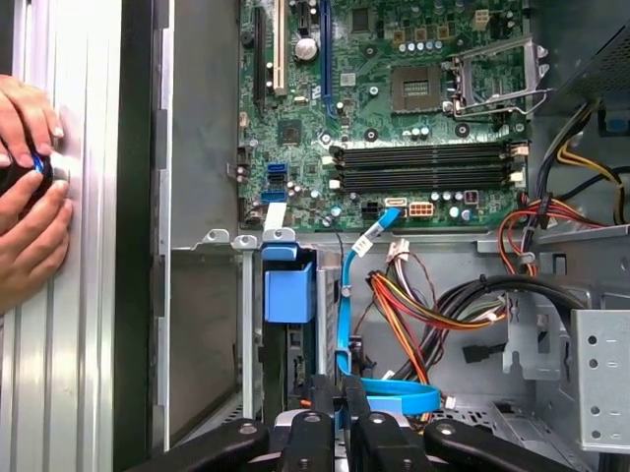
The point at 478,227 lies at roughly 0.321 meters from the camera.
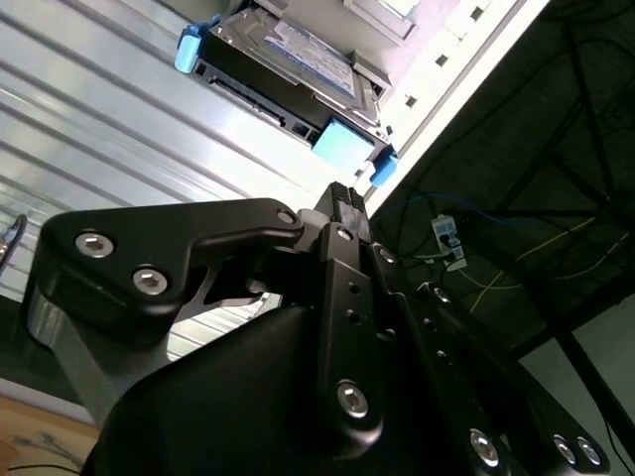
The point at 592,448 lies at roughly 0.085 meters from the camera.
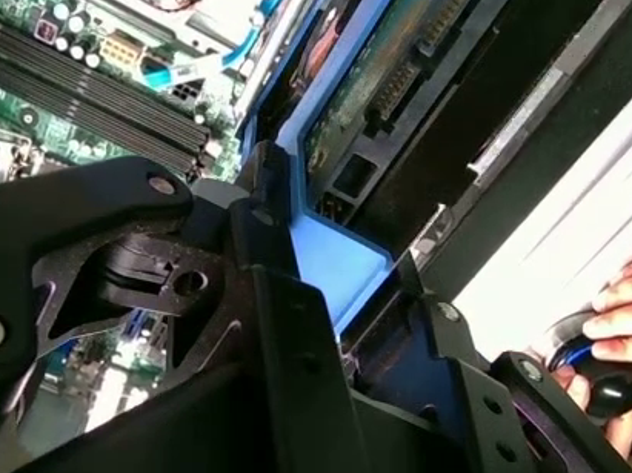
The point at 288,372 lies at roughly 0.079 meters from the camera.
